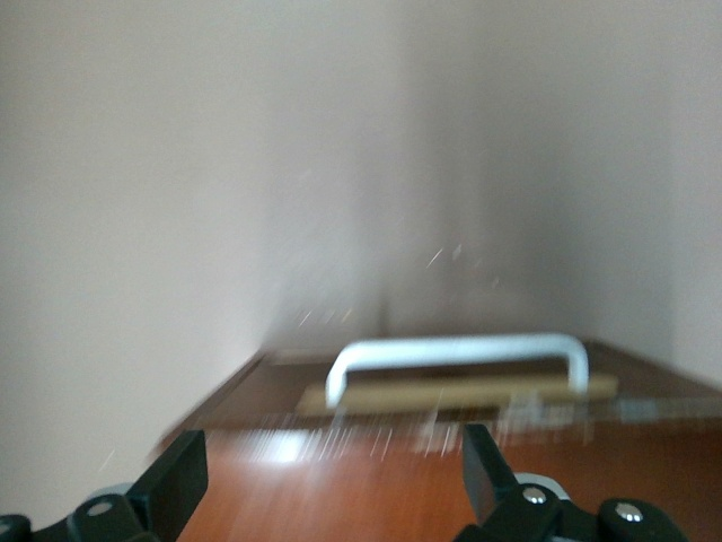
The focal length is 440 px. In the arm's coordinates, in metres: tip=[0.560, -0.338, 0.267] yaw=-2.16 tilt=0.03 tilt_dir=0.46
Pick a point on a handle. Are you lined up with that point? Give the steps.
Handle: pixel (458, 353)
Where the gripper would land: (354, 356)
Offset right in the image ≈ 0.070 m
Offset up in the image ≈ -0.002 m
Image right, in the arm's axes = (cos(yaw), sin(yaw)) = (cos(-2.16), sin(-2.16)) = (-0.556, -0.831)
Image up, in the arm's axes = (-sin(yaw), cos(yaw)) = (0.831, -0.556)
Move = offset right × image right + offset up × image up = 0.070 × (-0.556, -0.831) + (-0.002) × (0.831, -0.556) = (-0.041, -0.057) m
Target = tip + move = (0.560, -0.338) + (-0.041, -0.057) = (0.519, -0.395) m
Distance to move = √((-0.041)² + (-0.057)²) = 0.070 m
Lined up (within 0.02 m)? 0.070 ≥ 0.02, so no
